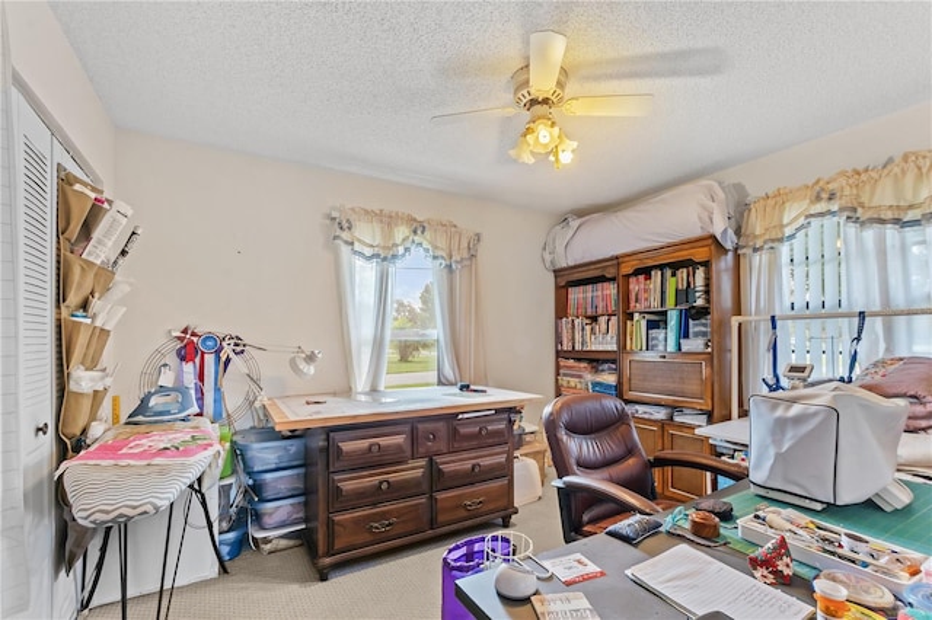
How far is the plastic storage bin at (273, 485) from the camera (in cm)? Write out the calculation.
Opposite edges: (250, 487), (305, 479)
True size parallel to the image plane ≈ 31.8 cm
Apparent size = √((305 − 250)² + (487 − 479)²) = 56 px
Focal length ≈ 430 px
Distance from the camera = focal length × true size / apparent size = 430 × 31.8 / 56 = 244.2 cm
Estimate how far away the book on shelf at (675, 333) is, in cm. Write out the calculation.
Opposite edges: (674, 309), (673, 352)
True size parallel to the image plane ≈ 31.0 cm
Apparent size = √((674 − 673)² + (352 − 309)²) = 43 px
Distance from the camera = focal length × true size / apparent size = 430 × 31.0 / 43 = 310.0 cm
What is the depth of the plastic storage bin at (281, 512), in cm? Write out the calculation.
Opposite edges: (252, 516), (305, 509)
True size parallel to the image plane ≈ 30.1 cm
Apparent size = √((305 − 252)² + (516 − 509)²) = 53 px
Distance from the camera = focal length × true size / apparent size = 430 × 30.1 / 53 = 244.2 cm
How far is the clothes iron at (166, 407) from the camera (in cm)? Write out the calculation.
Opposite edges: (126, 418), (198, 409)
True size parallel to the image plane ≈ 35.9 cm
Apparent size = √((198 − 126)² + (418 − 409)²) = 73 px
Distance from the camera = focal length × true size / apparent size = 430 × 35.9 / 73 = 211.5 cm
